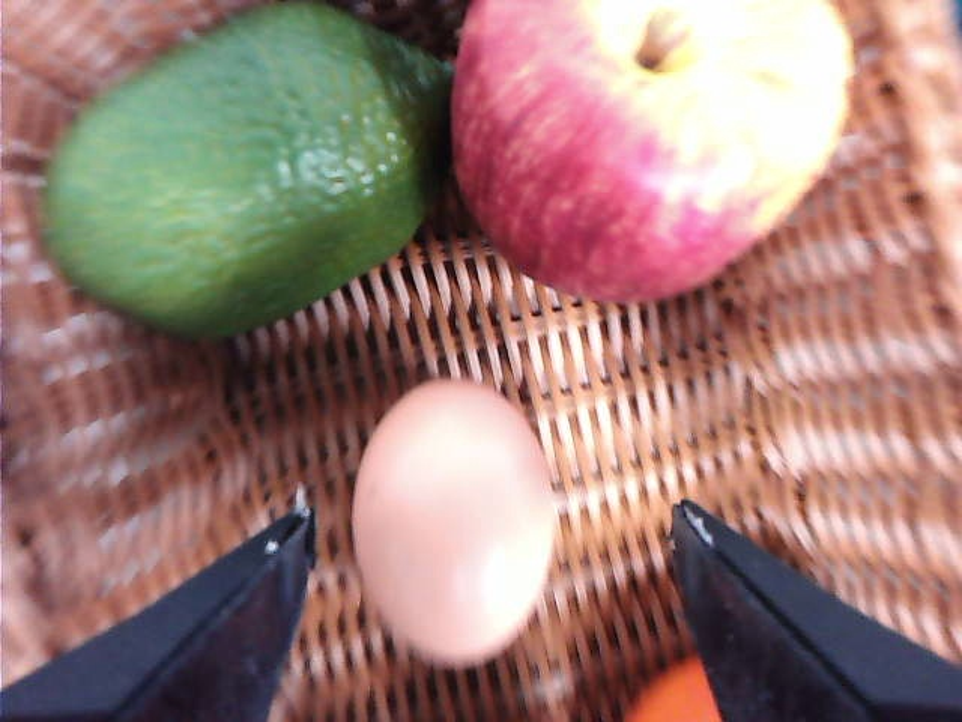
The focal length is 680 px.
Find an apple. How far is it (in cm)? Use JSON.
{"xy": [636, 136], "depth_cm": 10.4}
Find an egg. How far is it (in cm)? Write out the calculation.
Position in the image: (456, 518)
Endpoints: (454, 381), (454, 665)
Size in pixels = 665 − 381 = 284 px
Real size ≈ 5.8 cm
Depth = focal length × real size / size in pixels = 680 × 5.8 / 284 = 13.9 cm
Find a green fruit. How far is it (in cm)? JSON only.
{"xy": [262, 166], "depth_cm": 11.9}
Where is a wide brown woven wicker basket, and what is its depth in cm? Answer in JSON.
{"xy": [786, 394], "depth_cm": 16.7}
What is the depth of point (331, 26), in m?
0.124
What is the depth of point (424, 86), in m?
0.135
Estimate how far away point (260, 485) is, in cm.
17.2
